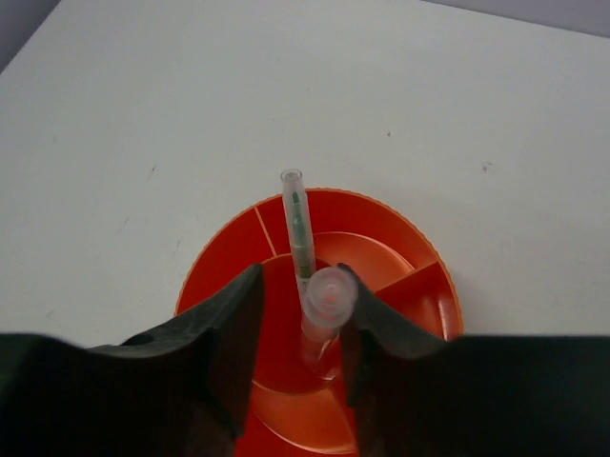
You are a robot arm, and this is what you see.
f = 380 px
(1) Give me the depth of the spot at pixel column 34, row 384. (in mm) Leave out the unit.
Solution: 35
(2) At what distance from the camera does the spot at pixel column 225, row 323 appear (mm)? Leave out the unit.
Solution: 90
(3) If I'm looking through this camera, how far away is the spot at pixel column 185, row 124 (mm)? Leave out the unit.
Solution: 370
